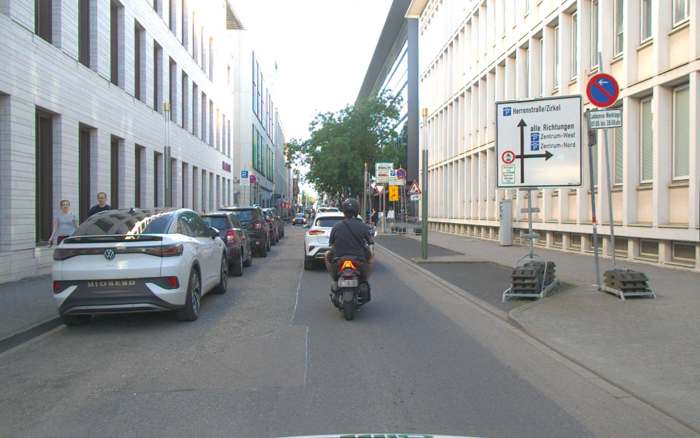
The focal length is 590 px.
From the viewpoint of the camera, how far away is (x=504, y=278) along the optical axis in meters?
13.4

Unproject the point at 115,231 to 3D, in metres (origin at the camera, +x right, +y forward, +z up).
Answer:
(-3.20, 7.82, -0.21)

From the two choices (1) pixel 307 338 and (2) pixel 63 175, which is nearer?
(1) pixel 307 338

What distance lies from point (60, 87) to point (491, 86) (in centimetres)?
1787

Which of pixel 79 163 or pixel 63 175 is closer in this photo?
pixel 63 175

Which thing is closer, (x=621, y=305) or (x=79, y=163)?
(x=621, y=305)

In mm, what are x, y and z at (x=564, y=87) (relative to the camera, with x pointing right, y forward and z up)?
(6400, 18016, 3743)

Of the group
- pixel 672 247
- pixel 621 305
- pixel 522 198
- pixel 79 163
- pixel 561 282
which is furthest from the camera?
pixel 522 198

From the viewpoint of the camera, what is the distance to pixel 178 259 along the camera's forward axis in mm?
7889

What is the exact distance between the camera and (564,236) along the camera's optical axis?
60.6 ft

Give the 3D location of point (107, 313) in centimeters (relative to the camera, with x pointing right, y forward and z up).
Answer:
(-323, 765, -121)

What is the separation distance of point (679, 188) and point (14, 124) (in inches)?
555

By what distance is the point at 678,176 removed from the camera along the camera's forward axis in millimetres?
12876

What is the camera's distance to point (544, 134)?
35.8ft

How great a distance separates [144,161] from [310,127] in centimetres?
4280

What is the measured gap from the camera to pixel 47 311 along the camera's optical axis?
28.9 ft

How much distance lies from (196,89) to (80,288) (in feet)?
81.5

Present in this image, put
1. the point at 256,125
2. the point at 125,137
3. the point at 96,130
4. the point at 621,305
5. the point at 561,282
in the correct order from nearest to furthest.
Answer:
the point at 621,305 → the point at 561,282 → the point at 96,130 → the point at 125,137 → the point at 256,125

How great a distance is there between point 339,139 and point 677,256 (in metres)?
43.7

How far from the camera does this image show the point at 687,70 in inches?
476

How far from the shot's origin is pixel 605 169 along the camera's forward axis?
15.7m

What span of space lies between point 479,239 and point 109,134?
1616 cm

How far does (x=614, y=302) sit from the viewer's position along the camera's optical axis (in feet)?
30.3
